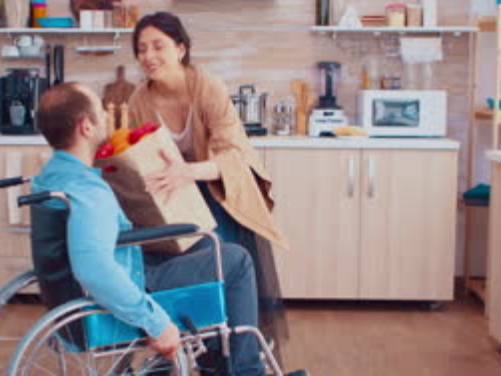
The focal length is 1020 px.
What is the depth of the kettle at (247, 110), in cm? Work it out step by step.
Endpoints: (249, 84), (250, 136)
Physical span ~ 27.6 cm
Span in the image = sqrt((250 - 249)**2 + (136 - 84)**2) = 52 px
Depth = focal length * physical span / span in the image = 1020 * 27.6 / 52 = 541.4 cm
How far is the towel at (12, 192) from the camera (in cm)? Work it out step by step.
Endpoints: (13, 150), (12, 225)
Physical span ~ 37.8 cm
Span in the image = sqrt((13 - 12)**2 + (225 - 150)**2) = 75 px
Depth = focal length * physical span / span in the image = 1020 * 37.8 / 75 = 514.1 cm
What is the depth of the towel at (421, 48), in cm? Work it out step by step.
Endpoints: (399, 50), (443, 50)
Physical span ~ 23.2 cm
Span in the image = 443 - 399 = 44 px
Depth = focal length * physical span / span in the image = 1020 * 23.2 / 44 = 537.8 cm
